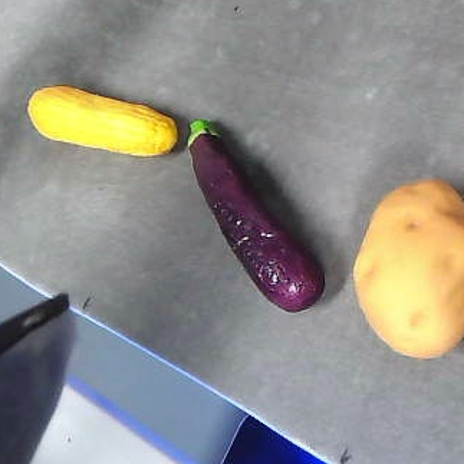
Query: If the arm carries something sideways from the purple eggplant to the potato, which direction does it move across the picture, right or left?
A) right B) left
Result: A
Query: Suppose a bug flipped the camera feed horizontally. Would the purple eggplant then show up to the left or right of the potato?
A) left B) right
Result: B
